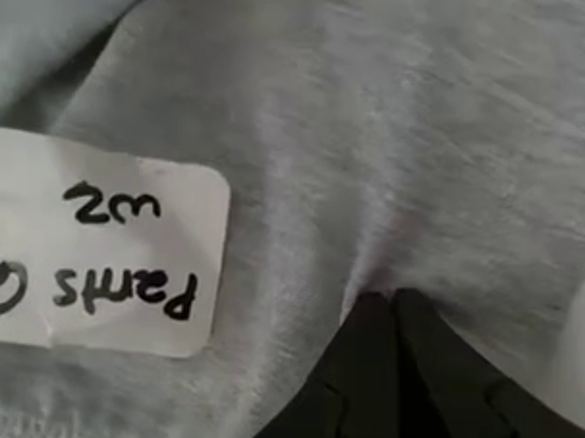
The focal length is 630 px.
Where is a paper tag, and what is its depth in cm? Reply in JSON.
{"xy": [68, 246], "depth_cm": 11.1}
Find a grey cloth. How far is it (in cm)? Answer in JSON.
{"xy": [421, 47], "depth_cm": 10.6}
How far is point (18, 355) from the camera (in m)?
0.12
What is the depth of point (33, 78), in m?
0.12
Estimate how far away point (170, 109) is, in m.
0.11
